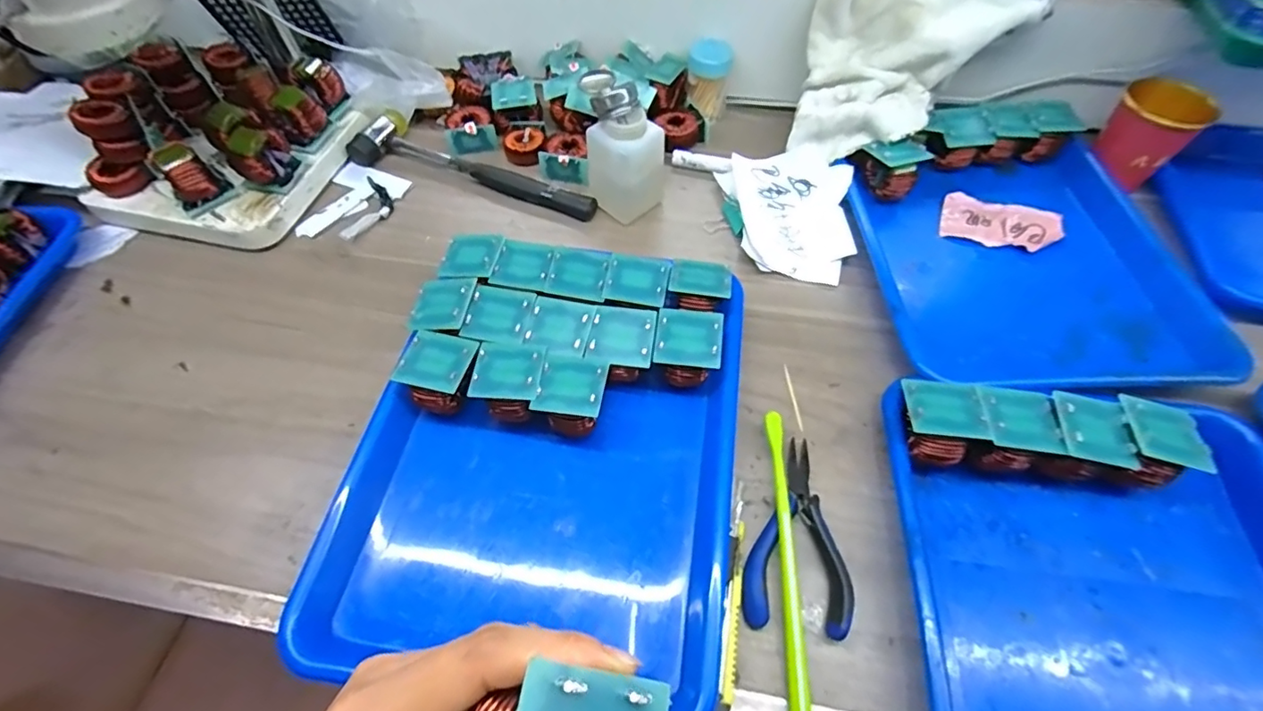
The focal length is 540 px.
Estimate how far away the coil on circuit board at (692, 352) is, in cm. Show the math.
Edge pixels: (684, 309), (684, 388)
Physical span ≈ 5.9 cm
Apparent span = 388 - 309 = 79 px
Depth = focal length × physical span / apparent span = 540 × 5.9 / 79 = 40.3 cm
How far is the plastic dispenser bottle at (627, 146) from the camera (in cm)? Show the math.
Edge pixels: (611, 71), (624, 224)
Physical span ≈ 14.2 cm
Apparent span = √((624 - 611)² + (224 - 71)²) = 154 px
Depth = focal length × physical span / apparent span = 540 × 14.2 / 154 = 49.8 cm
